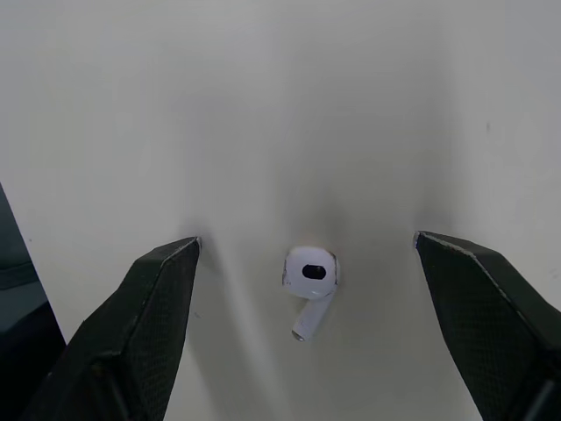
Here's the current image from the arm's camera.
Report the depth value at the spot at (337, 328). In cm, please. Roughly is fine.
11 cm, roughly.
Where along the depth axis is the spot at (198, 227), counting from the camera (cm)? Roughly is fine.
Close to 10 cm.
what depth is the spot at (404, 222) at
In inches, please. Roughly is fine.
I'd estimate 4 in.
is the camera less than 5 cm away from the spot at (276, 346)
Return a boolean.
False
